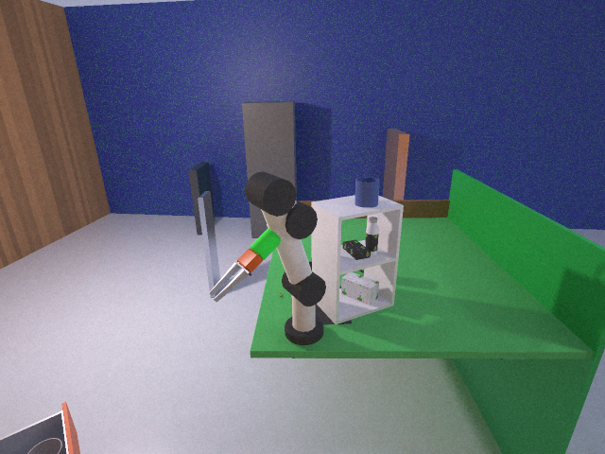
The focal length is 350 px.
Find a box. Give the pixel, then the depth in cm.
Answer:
(359, 288), 130.8 cm

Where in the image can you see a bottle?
(371, 235)

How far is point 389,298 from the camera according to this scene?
51.77 inches

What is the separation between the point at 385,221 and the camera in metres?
1.261

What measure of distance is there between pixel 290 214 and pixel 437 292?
2.609 ft

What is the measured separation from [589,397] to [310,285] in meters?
1.887

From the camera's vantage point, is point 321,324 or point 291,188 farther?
point 321,324

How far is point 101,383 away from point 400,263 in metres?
1.826

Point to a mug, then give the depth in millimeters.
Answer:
[367,192], 1138 millimeters

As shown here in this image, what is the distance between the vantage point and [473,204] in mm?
1866

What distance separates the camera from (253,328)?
2463 millimetres

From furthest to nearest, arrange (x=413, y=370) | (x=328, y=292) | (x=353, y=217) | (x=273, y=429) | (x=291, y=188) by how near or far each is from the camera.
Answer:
(x=413, y=370), (x=273, y=429), (x=328, y=292), (x=353, y=217), (x=291, y=188)

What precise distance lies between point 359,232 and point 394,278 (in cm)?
75.4

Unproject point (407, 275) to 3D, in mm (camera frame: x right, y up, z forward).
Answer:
(465, -215, 1532)

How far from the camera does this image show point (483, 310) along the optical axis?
50.51 inches

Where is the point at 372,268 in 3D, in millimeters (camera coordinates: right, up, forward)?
(281, -164, 1383)

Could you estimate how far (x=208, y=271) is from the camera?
9.017ft

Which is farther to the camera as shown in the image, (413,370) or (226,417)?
(413,370)

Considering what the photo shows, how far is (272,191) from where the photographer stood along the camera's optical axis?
0.882m

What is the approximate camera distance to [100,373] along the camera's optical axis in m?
2.091
